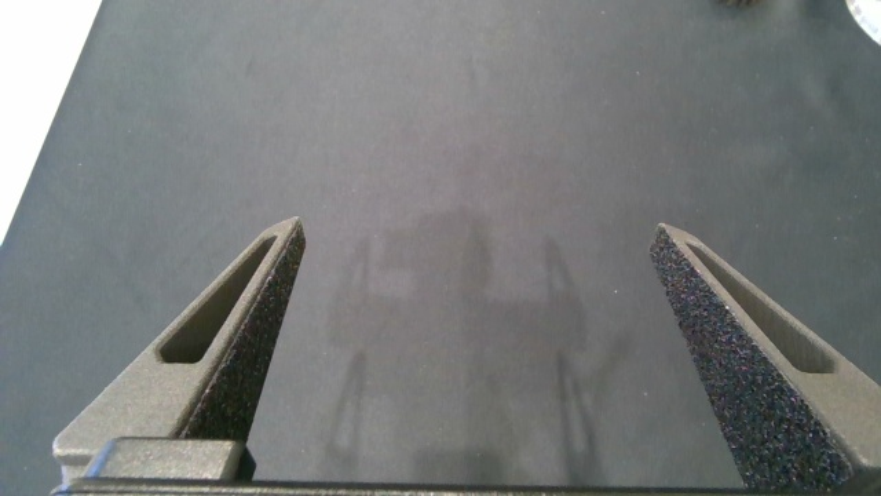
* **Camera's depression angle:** 67 degrees
